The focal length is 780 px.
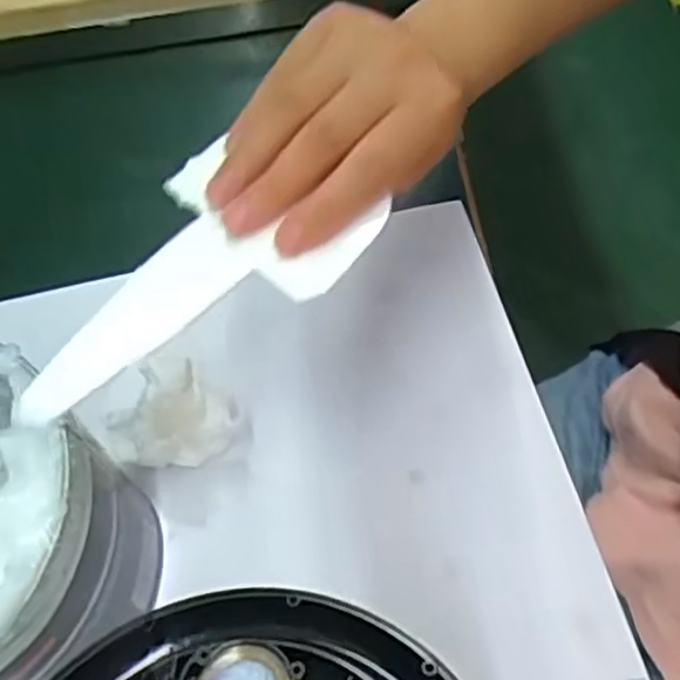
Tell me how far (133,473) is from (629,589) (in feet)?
0.80

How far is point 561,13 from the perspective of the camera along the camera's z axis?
0.38m

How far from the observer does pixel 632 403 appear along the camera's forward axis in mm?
430

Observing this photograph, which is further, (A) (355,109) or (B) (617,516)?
(B) (617,516)

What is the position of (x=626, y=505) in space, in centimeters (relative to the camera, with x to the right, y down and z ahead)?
(14.7, 8.5, 40.2)

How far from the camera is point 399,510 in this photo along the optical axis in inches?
13.53

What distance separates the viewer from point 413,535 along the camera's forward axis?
0.34 meters

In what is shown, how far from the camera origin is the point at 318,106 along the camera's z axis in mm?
290

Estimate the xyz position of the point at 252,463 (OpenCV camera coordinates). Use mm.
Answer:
(-40, 56, 357)

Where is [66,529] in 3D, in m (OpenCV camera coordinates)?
(-0.087, 0.060, 0.247)

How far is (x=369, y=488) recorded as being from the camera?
1.146 feet

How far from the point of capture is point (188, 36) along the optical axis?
496 millimetres

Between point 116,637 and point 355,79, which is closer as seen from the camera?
point 116,637

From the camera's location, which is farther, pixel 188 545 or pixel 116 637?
pixel 188 545

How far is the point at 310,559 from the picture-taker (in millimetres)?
337

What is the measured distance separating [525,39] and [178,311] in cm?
22.4

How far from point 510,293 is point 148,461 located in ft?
3.24

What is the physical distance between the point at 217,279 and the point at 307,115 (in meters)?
0.07

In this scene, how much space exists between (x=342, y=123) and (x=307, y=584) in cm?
19.0

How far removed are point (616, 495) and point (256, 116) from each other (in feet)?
0.88

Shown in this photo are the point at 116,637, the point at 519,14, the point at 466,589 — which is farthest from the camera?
the point at 519,14

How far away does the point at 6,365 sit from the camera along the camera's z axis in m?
0.27

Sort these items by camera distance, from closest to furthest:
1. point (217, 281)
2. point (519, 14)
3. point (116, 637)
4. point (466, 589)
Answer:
point (116, 637) → point (217, 281) → point (466, 589) → point (519, 14)
